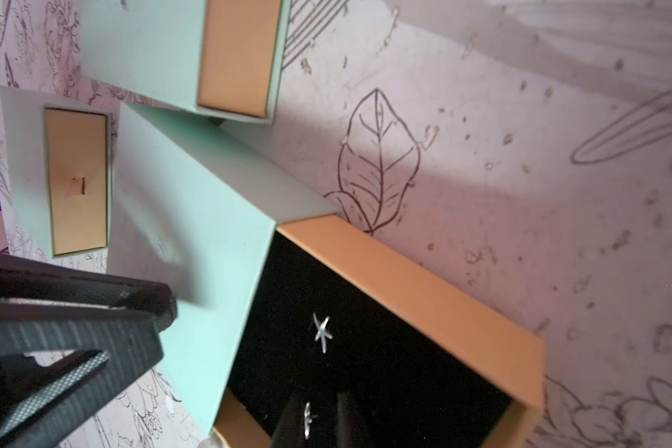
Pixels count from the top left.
Query: Is the gripper lined up with the mint sleeve at (209, 271) to within 2 centimetres?
Result: No.
Query: If we only count the gripper's forward direction, how far is the mint sleeve at (209, 271) from the fingertips? Use cm. Round it. Leave out the unit.
Result: 3
